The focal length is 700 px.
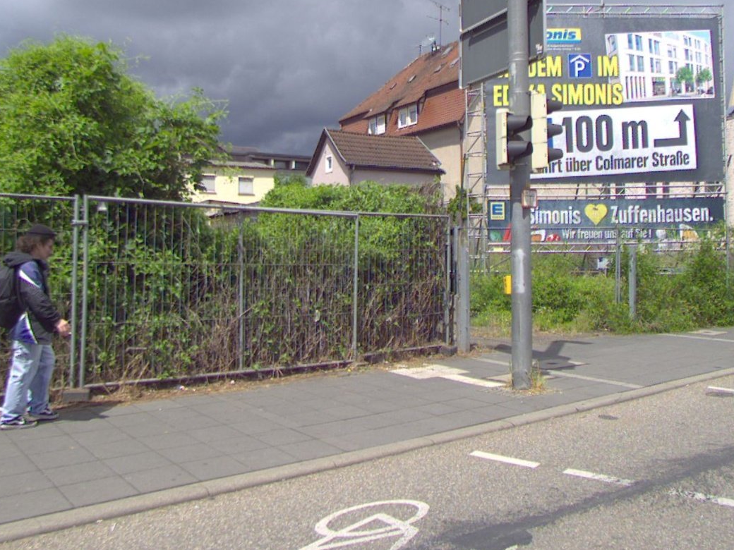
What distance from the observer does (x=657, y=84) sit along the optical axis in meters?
17.3

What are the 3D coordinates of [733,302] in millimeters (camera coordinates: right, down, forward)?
(7485, 520, 14654)

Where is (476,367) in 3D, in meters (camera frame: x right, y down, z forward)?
(1.37, 1.13, 9.00)

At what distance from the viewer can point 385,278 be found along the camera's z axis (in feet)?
31.5

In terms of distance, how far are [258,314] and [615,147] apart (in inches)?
486

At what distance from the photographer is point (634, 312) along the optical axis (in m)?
13.7

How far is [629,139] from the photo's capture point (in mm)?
17350

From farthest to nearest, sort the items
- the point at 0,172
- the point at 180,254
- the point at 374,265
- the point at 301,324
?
the point at 374,265 → the point at 301,324 → the point at 180,254 → the point at 0,172

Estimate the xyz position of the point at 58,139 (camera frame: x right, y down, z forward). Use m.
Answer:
(-3.20, -1.35, 7.11)

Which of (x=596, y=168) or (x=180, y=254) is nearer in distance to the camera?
(x=180, y=254)

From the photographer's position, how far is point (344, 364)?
8.85 m

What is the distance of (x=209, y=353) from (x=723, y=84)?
1548 cm

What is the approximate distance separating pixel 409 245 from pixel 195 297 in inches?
129

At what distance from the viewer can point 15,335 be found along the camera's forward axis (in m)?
5.74

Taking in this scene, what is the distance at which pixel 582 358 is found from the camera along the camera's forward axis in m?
9.91

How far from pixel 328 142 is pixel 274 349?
22698 millimetres

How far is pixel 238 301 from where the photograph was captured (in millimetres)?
7952

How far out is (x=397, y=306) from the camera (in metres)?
9.64

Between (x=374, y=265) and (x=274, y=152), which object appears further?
(x=274, y=152)

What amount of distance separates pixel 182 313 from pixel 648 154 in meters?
13.6

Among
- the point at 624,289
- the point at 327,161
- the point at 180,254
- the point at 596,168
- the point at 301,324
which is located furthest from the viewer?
the point at 327,161

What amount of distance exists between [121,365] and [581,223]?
13.1m

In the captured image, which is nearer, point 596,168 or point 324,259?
point 324,259
